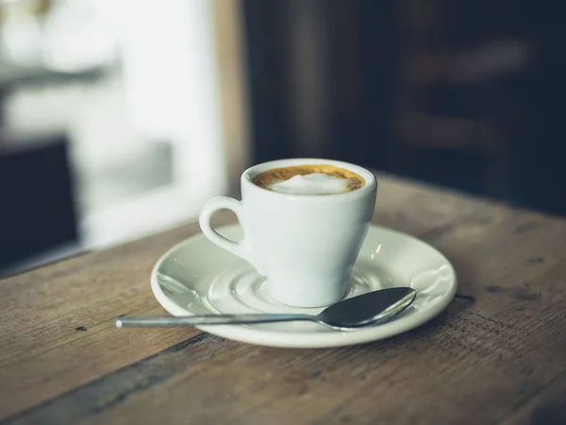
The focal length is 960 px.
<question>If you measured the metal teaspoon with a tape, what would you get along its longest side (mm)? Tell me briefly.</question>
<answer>Roughly 131 millimeters at its longest.</answer>
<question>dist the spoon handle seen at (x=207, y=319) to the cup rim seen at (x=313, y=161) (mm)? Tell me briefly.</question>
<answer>Around 112 millimeters.</answer>
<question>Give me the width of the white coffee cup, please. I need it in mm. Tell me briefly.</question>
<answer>The white coffee cup: about 75 millimeters.</answer>
